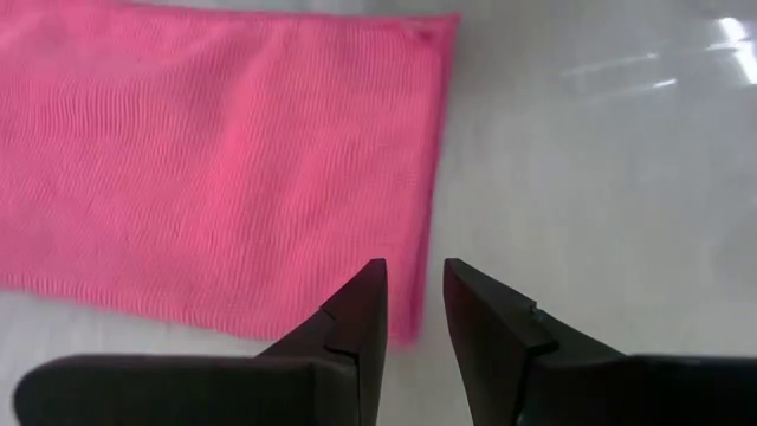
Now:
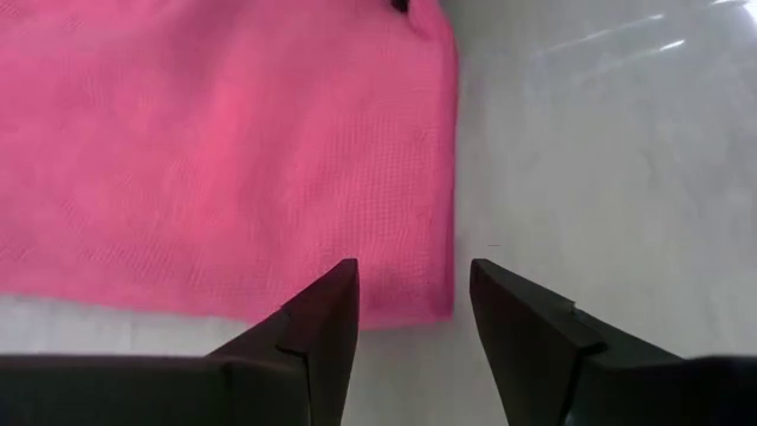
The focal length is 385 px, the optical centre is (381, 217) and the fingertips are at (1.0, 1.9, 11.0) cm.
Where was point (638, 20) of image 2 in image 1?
[635, 59]
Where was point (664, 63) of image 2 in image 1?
[655, 98]
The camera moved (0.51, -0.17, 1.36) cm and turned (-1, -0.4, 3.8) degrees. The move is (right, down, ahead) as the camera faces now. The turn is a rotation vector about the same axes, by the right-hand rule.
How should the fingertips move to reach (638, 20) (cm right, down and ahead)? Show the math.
Same point in image 1: (635, 59)
Lens distortion: small
With the camera's turn undone = (635, 59) rotated by (1, 0.4, -3.8) degrees = (629, 34)
Disparity in y = 34 - 20 = 14 px
Pixels from centre = 34 - 217 = -183 px
Depth = (focal length × move down - pixels from centre × move ahead) / disparity = (385 × (-0.17) - (-183) × 1.36) / 14 = (-65.45 - (-248.88)) / 14 = 183.43 / 14 = 13.1 cm
Right of the camera ≈ 8.9 cm
Down from the camera ≈ -6.8 cm
From the fingertips = (right, down, depth) - fingertips = (8.9, -6.8, 13.1) - (1.0, 1.9, 11.0) = (7.9, -8.7, 2.1) cm
Between the fingers? no
